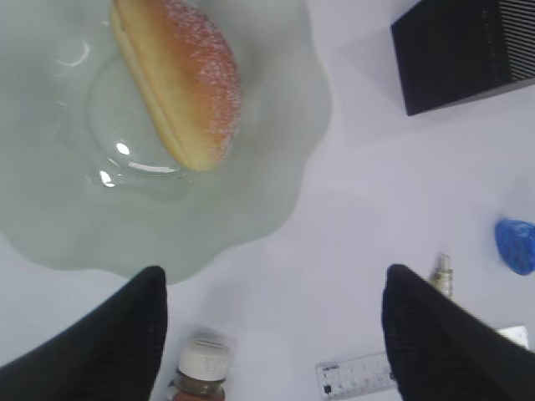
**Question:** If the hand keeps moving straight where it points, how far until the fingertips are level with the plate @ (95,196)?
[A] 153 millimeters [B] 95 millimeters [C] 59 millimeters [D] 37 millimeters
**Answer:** [A] 153 millimeters

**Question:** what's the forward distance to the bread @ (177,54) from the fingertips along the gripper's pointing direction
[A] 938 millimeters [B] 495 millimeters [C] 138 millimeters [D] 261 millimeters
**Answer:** [C] 138 millimeters

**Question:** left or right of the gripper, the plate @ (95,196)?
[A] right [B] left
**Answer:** [B] left

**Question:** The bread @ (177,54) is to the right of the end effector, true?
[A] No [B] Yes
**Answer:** [A] No

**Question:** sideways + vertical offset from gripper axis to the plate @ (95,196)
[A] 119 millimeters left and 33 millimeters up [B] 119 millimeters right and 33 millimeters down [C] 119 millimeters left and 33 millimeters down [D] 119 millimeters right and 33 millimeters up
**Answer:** [C] 119 millimeters left and 33 millimeters down

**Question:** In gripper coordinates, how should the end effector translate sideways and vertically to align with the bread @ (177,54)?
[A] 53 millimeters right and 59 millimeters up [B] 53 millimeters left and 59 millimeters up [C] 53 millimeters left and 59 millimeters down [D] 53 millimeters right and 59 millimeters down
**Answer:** [B] 53 millimeters left and 59 millimeters up

